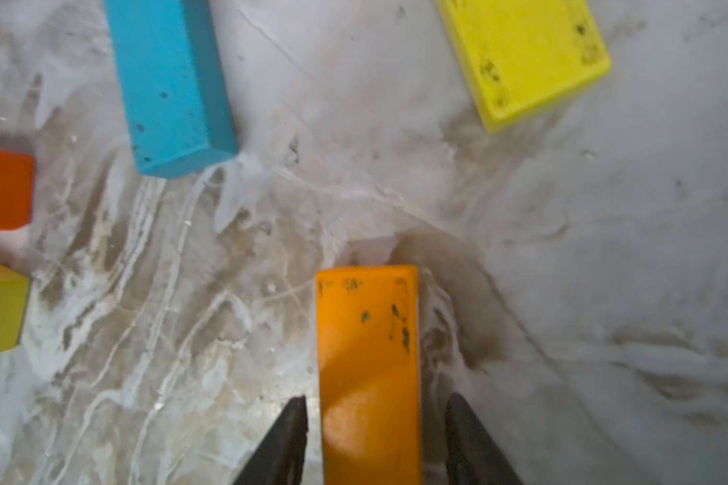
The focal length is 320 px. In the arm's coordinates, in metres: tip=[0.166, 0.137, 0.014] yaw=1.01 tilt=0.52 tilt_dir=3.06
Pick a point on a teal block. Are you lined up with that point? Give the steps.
Teal block: pixel (163, 57)
Going straight down, the gripper lands at: (379, 412)
Gap right in the picture ≈ -0.067 m
Gap up in the picture ≈ 0.099 m
Picture right, in the arm's axes = (cos(yaw), sin(yaw)) = (cos(1.01), sin(1.01)) = (0.532, 0.847)
Picture up, in the arm's axes = (-sin(yaw), cos(yaw)) = (-0.847, 0.532)
Move = gap right × picture right + gap up × picture up = -0.067 × (0.532, 0.847) + 0.099 × (-0.847, 0.532) = (-0.119, -0.004) m
Goal = tip + move = (0.166, 0.137) + (-0.119, -0.004) = (0.047, 0.133) m
Length of the move = √((-0.119)² + (-0.004)²) = 0.119 m
Lined up (within 0.02 m)? 0.119 ≥ 0.02, so no
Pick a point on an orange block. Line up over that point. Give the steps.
Orange block: pixel (368, 341)
Going straight down, the gripper lands at: (379, 412)
Gap right in the picture ≈ 0.000 m
Gap up in the picture ≈ 0.023 m
Picture right, in the arm's axes = (cos(yaw), sin(yaw)) = (cos(1.01), sin(1.01)) = (0.532, 0.847)
Picture up, in the arm's axes = (-sin(yaw), cos(yaw)) = (-0.847, 0.532)
Move = gap right × picture right + gap up × picture up = 0.000 × (0.532, 0.847) + 0.023 × (-0.847, 0.532) = (-0.019, 0.012) m
Goal = tip + move = (0.166, 0.137) + (-0.019, 0.012) = (0.147, 0.149) m
Length of the move = √((-0.019)² + 0.012²) = 0.022 m
Lined up before moving (within 0.02 m)? 0.022 ≥ 0.02, so no
